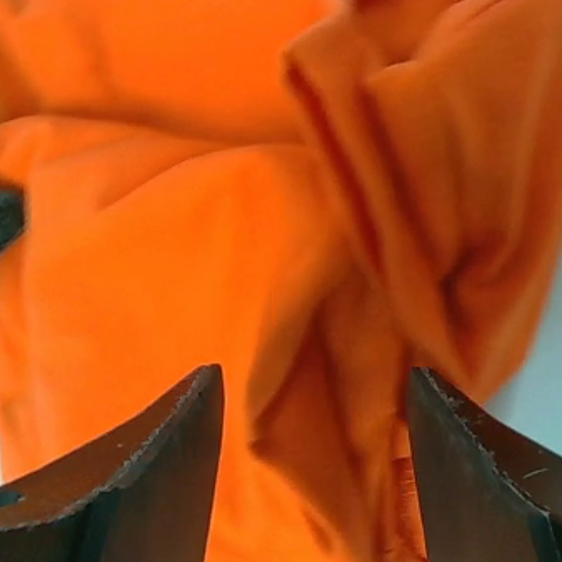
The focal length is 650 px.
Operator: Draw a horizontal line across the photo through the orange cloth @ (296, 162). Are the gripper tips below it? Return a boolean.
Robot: True
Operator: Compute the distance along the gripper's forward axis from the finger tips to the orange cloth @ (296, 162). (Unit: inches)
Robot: 2.0
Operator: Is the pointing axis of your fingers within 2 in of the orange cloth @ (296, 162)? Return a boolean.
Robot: True
